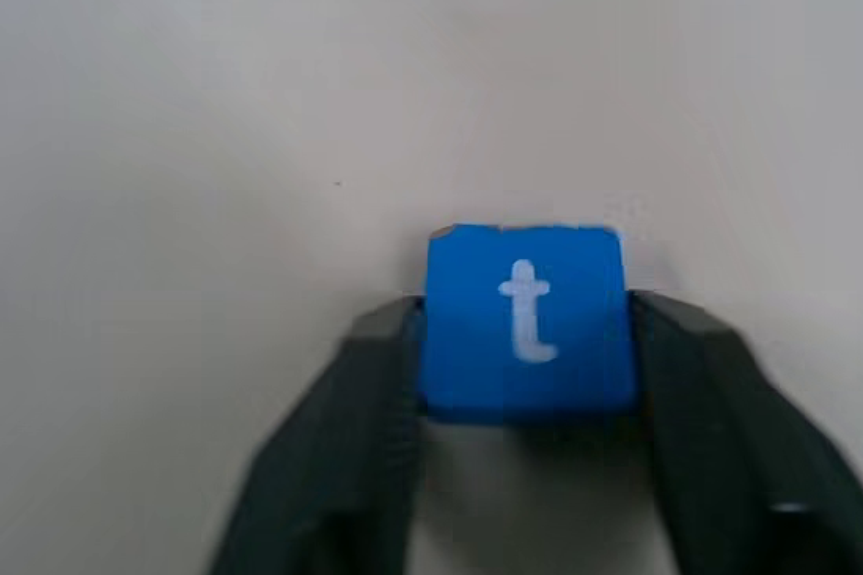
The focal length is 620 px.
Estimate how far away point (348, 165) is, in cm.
12.0
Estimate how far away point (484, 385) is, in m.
0.090
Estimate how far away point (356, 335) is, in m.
0.081
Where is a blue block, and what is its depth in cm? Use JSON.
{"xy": [528, 340], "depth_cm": 9.4}
